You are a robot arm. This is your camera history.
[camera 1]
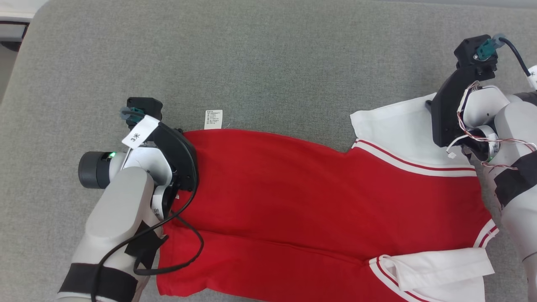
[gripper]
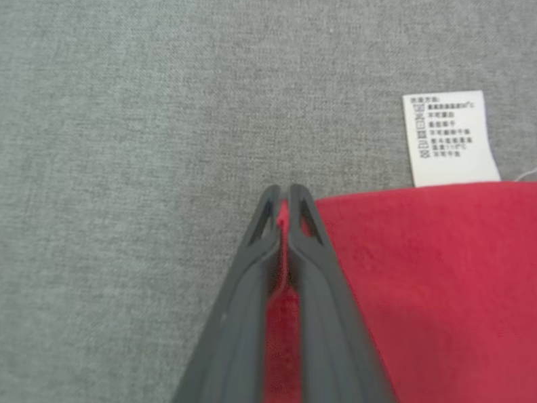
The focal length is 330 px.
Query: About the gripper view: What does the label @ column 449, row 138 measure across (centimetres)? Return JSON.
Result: {"answer_cm": 2.5}
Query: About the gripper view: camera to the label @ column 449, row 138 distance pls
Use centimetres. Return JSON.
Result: {"answer_cm": 10.1}
